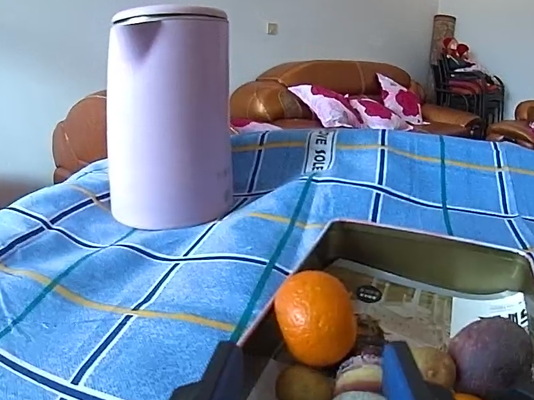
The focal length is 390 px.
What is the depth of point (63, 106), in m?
1.714
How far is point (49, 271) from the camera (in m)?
0.266
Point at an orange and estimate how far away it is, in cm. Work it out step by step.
Location: (314, 316)
Opposite edges: (301, 271), (332, 366)
Apparent size = √((332 − 301)² + (366 − 271)²) = 100 px
Actual size ≈ 4.8 cm
Distance from the camera = focal length × actual size / apparent size = 390 × 4.8 / 100 = 18.7 cm
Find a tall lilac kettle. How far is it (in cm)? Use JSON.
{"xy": [166, 114], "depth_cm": 32.5}
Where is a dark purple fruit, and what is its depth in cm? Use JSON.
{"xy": [491, 355], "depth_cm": 16.9}
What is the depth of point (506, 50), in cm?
352.7
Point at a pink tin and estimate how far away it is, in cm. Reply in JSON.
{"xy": [424, 238], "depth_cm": 27.4}
